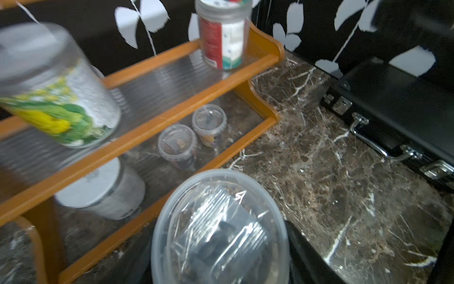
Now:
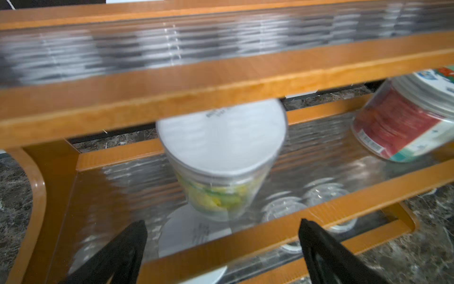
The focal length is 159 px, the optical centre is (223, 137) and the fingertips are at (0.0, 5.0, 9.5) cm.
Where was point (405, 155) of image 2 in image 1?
[228, 61]
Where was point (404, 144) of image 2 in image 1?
[220, 52]
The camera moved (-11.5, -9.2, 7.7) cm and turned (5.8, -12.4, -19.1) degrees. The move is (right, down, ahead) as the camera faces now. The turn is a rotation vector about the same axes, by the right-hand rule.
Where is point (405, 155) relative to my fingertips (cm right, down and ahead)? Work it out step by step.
Same point in image 1: (228, 61)
Lens distortion: small
Corrected for the turn = (228, 61) rotated by (-5.8, 12.4, 19.1) degrees = (284, 88)
Parallax in x = 284 - 405 = -121 px
Pixels from centre = 284 - 223 = 61 px
Depth = (focal length * move right - pixels from centre * move ahead) / parallax = (159 * (-11.5) - 61 * 7.7) / (-121) = (-1828.5 - 469.7) / (-121) = -2298.2 / (-121) = 19.0 cm
Right of the camera ≈ 21.9 cm
Down from the camera ≈ 1.9 cm
From the fingertips = (right, down, depth) - fingertips = (21.9, 1.9, 19.0) - (0.0, 5.0, 9.5) = (21.9, -3.1, 9.5) cm
Would the fingertips close on that exact spot? no
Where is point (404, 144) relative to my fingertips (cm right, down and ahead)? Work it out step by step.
Same point in image 1: (220, 52)
Lens distortion: small
Corrected for the turn = (220, 52) rotated by (-5.8, 12.4, 19.1) degrees = (279, 78)
Parallax in x = 279 - 404 = -125 px
Pixels from centre = 279 - 223 = 56 px
Depth = (focal length * move right - pixels from centre * move ahead) / parallax = (159 * (-11.5) - 56 * 7.7) / (-125) = (-1828.5 - 431.2) / (-125) = -2259.7 / (-125) = 18.1 cm
Right of the camera = (x - centre x) * depth / focal length = (404 - 223) * 18.1 / 159 = 20.6 cm
Down from the camera = (y - centre y) * depth / focal length = (144 - 137) * 18.1 / 159 = 0.8 cm
From the fingertips = (right, down, depth) - fingertips = (20.6, 0.8, 18.1) - (0.0, 5.0, 9.5) = (20.6, -4.2, 8.6) cm
Would the fingertips close on that exact spot? no
